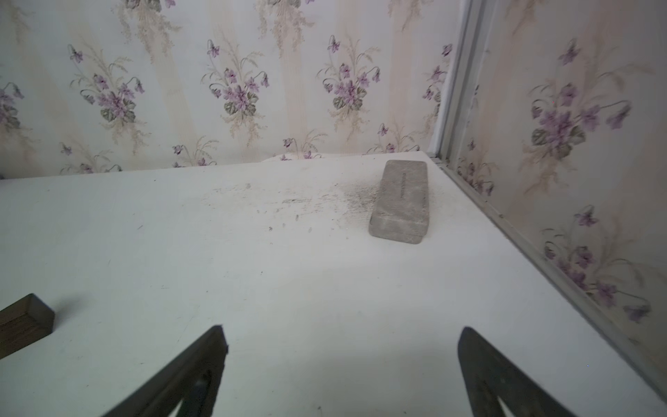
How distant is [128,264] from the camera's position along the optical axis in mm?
274

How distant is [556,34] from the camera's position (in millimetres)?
295

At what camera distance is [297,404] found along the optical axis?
164 millimetres

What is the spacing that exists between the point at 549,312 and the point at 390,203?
0.179 metres

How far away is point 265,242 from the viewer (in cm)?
29.6

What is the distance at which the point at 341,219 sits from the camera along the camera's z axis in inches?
12.97

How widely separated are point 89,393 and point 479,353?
26.2cm

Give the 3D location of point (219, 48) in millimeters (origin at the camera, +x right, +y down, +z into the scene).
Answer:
(-213, -273, 431)

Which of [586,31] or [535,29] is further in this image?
[535,29]

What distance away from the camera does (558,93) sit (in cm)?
29.8

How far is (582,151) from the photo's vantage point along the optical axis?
276 millimetres

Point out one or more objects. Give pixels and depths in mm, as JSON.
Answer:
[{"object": "metal frame post", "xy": [455, 90], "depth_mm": 497}]

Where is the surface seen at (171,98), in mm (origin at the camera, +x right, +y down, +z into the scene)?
(-325, -201, 464)

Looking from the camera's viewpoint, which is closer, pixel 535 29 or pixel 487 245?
pixel 487 245

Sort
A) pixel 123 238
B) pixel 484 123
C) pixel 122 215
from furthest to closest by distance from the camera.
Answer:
pixel 484 123 → pixel 122 215 → pixel 123 238

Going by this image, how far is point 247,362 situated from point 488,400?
17.2 cm

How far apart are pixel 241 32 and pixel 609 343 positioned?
0.605 meters

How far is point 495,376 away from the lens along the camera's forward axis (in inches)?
2.83
